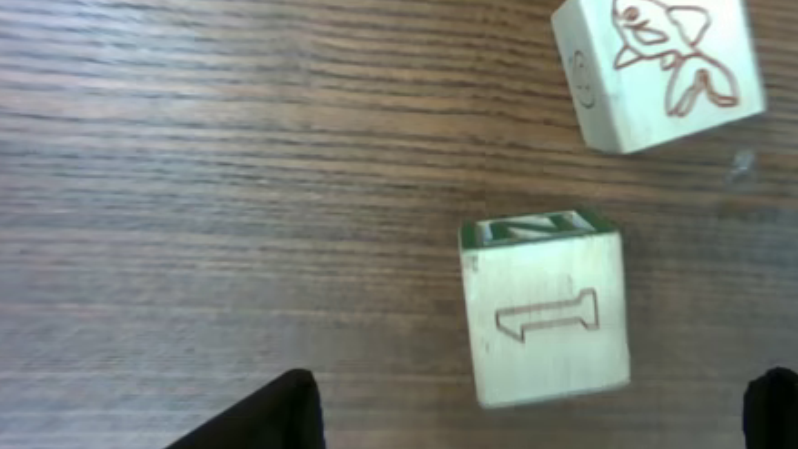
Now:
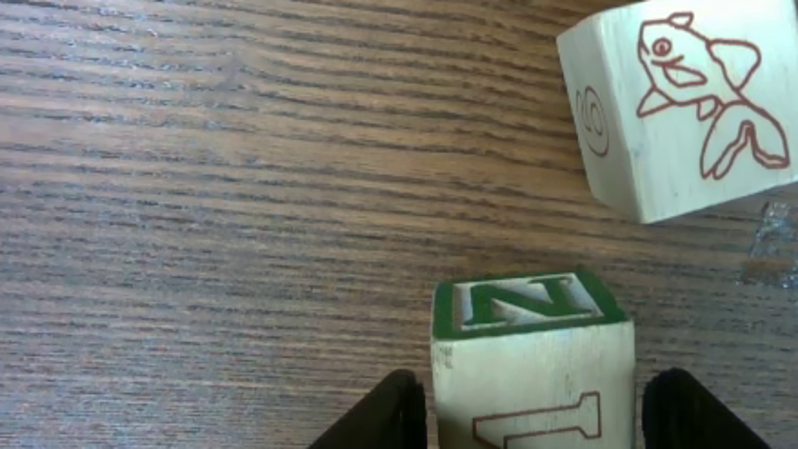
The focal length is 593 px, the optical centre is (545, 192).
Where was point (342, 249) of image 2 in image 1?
[383, 198]
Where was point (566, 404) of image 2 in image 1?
[568, 299]
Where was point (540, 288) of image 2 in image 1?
[546, 220]
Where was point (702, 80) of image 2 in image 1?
[664, 39]
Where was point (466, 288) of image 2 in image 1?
[485, 224]
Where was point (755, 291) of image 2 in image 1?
[729, 225]
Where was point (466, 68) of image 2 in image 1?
[478, 44]
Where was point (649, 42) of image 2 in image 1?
[621, 10]
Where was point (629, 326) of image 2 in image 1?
[617, 237]
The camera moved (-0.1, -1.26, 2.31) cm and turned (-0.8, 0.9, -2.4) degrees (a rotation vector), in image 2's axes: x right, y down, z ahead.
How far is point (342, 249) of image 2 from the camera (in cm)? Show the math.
Same point in image 1: (383, 198)
Lens distortion: small
Without the rotation = (383, 198) rotated by (0.8, -0.9, 2.4) degrees = (373, 183)
Parallax in y = 183 - 249 = -66 px
Pixels from centre = 183 - 192 = -9 px
Depth = (focal length * move down - pixels from centre * move ahead) / parallax = (593 * (-1.26) - (-9) * 2.31) / (-66) = (-747.18 - (-20.79)) / (-66) = -726.39 / (-66) = 11.0 cm
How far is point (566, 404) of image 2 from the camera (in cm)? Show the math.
Same point in image 1: (568, 299)
Lens distortion: small
Without the rotation = (568, 299) rotated by (0.8, -0.9, 2.4) degrees = (554, 291)
Parallax in y = 291 - 404 = -113 px
Pixels from centre = 291 - 192 = 99 px
Depth = (focal length * move down - pixels from centre * move ahead) / parallax = (593 * (-1.26) - 99 * 2.31) / (-113) = (-747.18 - 228.69) / (-113) = -975.87 / (-113) = 8.6 cm
